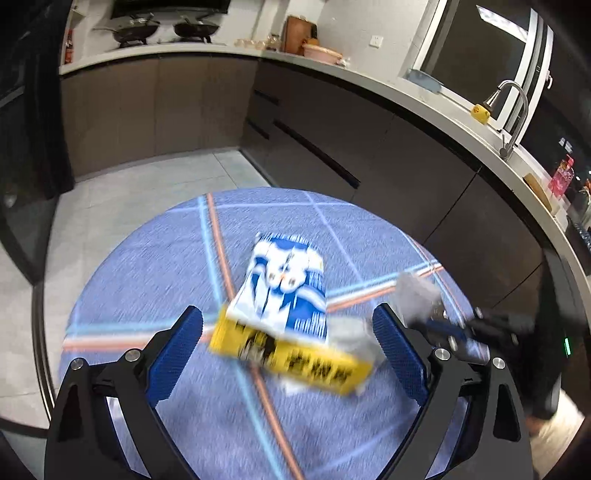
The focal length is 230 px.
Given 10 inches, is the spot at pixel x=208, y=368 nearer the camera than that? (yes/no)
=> Yes
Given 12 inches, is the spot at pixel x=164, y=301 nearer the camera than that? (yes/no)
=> Yes
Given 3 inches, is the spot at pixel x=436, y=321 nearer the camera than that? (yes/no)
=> No
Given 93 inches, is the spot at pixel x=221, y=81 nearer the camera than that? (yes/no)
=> Yes
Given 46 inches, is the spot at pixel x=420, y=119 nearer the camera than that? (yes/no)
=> Yes
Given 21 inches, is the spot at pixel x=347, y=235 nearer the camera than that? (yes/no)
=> Yes
